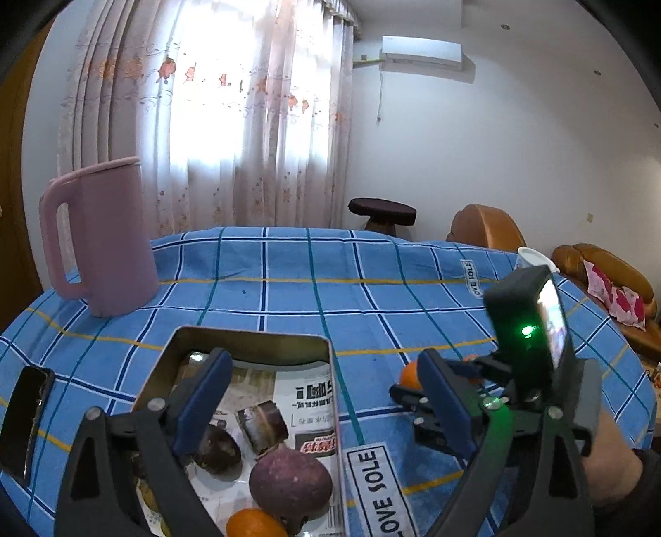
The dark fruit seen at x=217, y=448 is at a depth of 13.2 cm.
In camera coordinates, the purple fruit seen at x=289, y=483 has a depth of 10.3 cm.
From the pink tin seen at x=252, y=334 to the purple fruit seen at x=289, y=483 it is 13.9 cm.
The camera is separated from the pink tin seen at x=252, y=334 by 21.9 cm.
